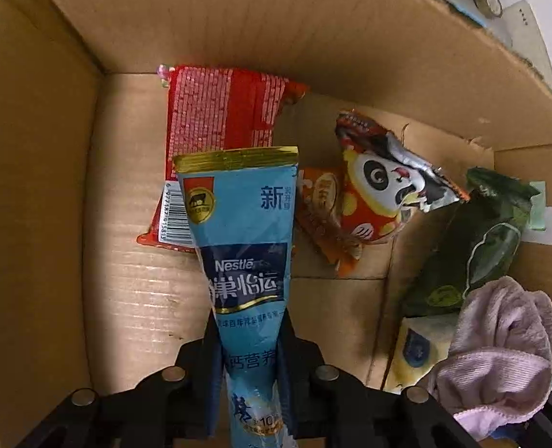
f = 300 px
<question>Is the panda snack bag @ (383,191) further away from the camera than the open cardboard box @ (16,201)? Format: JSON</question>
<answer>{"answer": true}</answer>
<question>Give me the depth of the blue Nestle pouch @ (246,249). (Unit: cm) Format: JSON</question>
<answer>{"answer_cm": 9.4}</answer>
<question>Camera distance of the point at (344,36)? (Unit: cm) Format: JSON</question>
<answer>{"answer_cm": 10.7}</answer>
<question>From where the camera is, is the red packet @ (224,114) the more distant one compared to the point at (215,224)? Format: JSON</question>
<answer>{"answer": true}</answer>
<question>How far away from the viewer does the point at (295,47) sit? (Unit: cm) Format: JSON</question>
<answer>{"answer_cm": 12.1}</answer>
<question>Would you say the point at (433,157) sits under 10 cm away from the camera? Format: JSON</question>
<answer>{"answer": false}</answer>
